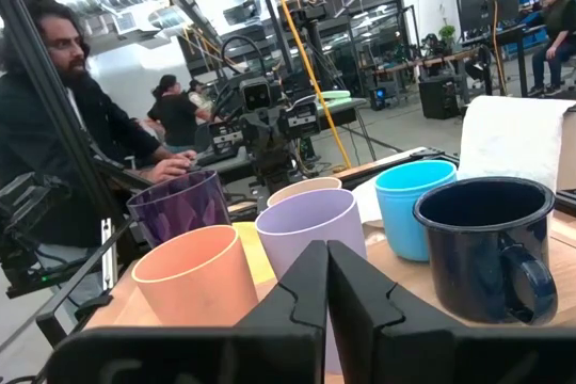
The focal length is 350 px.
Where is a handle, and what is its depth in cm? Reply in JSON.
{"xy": [518, 260], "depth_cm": 23.8}
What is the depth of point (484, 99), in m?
0.377
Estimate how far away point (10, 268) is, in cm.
76.1
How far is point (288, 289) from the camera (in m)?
0.073
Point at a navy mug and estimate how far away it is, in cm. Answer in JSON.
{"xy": [483, 213], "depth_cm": 32.3}
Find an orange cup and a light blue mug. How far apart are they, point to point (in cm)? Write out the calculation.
Orange cup: at (191, 276), depth ≈ 21.6 cm
Light blue mug: at (412, 176), depth ≈ 40.3 cm
Offset across the image ≈ 21.2 cm
Depth offset = 40.3 - 21.6 = 18.7 cm
Total distance = √(offset across the image² + depth offset²) = √(21.2² + 18.7²) = 28.3 cm
